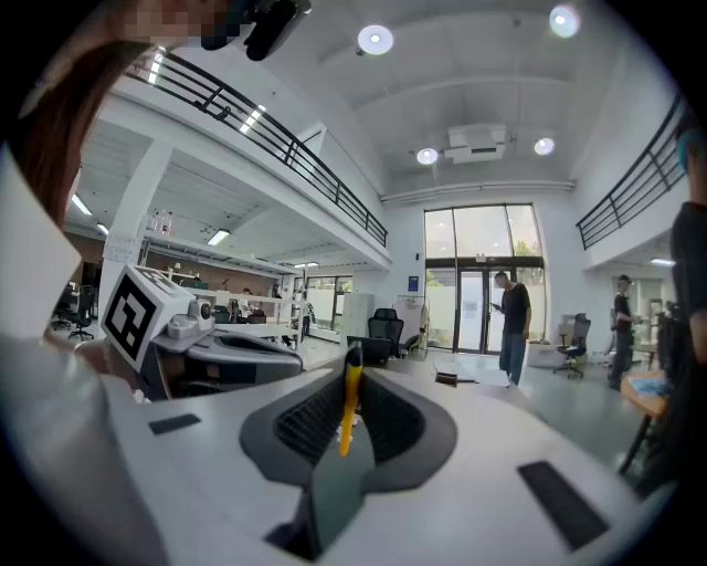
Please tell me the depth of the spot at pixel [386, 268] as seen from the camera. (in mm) 4388 millimeters.
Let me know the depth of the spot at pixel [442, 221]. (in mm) 4417 millimeters.
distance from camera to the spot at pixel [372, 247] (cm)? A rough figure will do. 361 centimeters.
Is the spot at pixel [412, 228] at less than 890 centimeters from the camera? Yes.
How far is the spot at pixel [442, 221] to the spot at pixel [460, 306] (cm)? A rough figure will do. 249 centimeters.
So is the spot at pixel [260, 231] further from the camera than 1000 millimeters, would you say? Yes.
